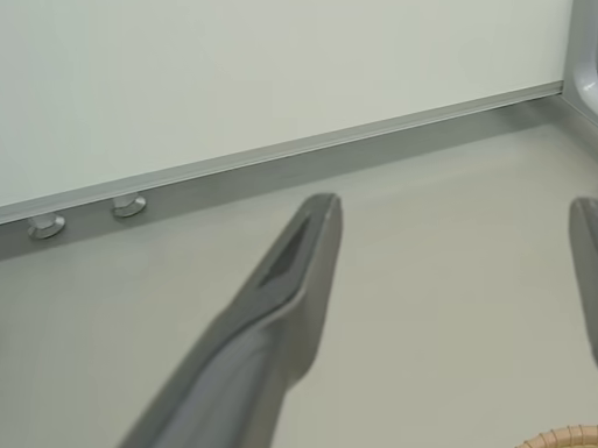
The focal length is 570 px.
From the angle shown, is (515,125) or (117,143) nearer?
(117,143)

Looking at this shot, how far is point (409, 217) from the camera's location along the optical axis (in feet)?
2.181

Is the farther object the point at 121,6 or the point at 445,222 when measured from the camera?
the point at 445,222

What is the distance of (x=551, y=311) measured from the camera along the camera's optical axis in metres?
0.531

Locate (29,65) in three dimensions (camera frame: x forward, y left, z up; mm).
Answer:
(569, 236, 144)

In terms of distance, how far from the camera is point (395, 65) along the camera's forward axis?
647mm

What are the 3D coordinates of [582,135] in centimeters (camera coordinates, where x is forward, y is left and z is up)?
(73.1, -39.3, 12.3)

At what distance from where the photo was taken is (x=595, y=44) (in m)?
0.669

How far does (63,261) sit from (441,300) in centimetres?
41.4

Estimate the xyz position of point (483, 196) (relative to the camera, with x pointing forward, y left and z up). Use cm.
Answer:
(67.3, -22.4, 3.3)

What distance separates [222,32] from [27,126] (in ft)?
0.663

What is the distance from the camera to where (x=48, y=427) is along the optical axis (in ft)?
1.785

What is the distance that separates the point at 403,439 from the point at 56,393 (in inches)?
12.13

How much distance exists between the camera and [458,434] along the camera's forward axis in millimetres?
462

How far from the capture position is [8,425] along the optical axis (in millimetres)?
552

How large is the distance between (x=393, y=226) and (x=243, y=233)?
17.2 centimetres

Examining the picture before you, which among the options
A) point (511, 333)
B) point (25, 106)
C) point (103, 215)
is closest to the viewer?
point (511, 333)

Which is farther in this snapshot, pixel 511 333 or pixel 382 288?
pixel 382 288

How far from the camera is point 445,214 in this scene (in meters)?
0.658

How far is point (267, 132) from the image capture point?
665 millimetres

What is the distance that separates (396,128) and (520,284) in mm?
252

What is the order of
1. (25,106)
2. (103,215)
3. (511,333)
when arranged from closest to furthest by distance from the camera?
(511,333) → (25,106) → (103,215)

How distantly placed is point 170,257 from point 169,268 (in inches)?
0.61
